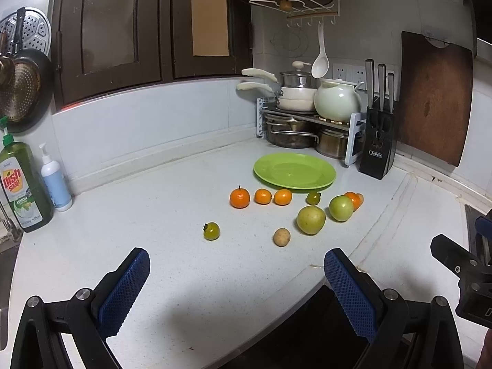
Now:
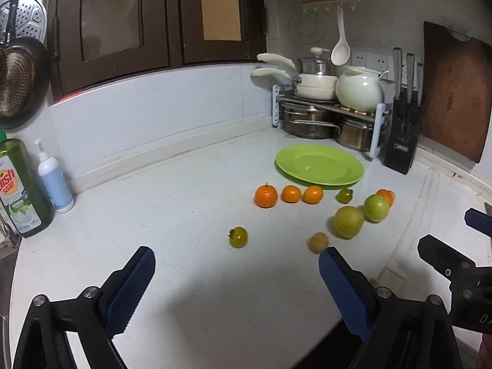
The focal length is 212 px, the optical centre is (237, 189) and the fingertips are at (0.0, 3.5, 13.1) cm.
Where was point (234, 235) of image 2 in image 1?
[208, 229]
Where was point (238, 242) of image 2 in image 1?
[211, 235]
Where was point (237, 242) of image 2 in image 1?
[210, 236]
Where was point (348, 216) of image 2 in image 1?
[309, 214]
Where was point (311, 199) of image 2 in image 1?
[280, 201]
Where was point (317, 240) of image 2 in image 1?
[279, 234]
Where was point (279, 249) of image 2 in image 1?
[246, 242]
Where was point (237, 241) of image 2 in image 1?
[210, 234]
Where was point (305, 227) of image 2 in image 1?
[272, 225]
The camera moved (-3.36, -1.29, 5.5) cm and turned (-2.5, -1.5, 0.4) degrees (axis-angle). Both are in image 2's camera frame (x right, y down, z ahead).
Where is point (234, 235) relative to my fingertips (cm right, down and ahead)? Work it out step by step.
In image 1: (208, 229)
Lens distortion: small
Without the rotation = (208, 229) rotated by (2.5, 1.5, -0.4) degrees = (214, 220)
Parallax in x = 214 - 234 = -20 px
Pixels from centre = 214 - 237 = -23 px
Depth = (focal length * move right - pixels from centre * move ahead) / parallax = (212 * (-3.36) - (-23) * 5.5) / (-20) = (-712.32 - (-126.5)) / (-20) = -585.82 / (-20) = 29.3 cm
Right of the camera ≈ -0.3 cm
Down from the camera ≈ 6.5 cm
From the fingertips = (right, down, depth) - fingertips = (-0.3, 6.5, 29.3) - (0.0, 3.5, 13.1) = (-0.3, 3.0, 16.2) cm
Is that point where the fingertips would close? no
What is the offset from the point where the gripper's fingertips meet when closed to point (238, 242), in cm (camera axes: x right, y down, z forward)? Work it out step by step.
In image 1: (211, 235)
Lens distortion: small
Without the rotation = (211, 235) rotated by (2.5, 1.5, -0.4) degrees = (217, 225)
Parallax in x = 217 - 238 = -21 px
Pixels from centre = 217 - 237 = -20 px
Depth = (focal length * move right - pixels from centre * move ahead) / parallax = (212 * (-3.36) - (-20) * 5.5) / (-21) = (-712.32 - (-110)) / (-21) = -602.32 / (-21) = 28.7 cm
Right of the camera ≈ 0.2 cm
Down from the camera ≈ 7.4 cm
From the fingertips = (right, down, depth) - fingertips = (0.2, 7.4, 28.7) - (0.0, 3.5, 13.1) = (0.2, 3.9, 15.6) cm
Is that point where the fingertips would close? no
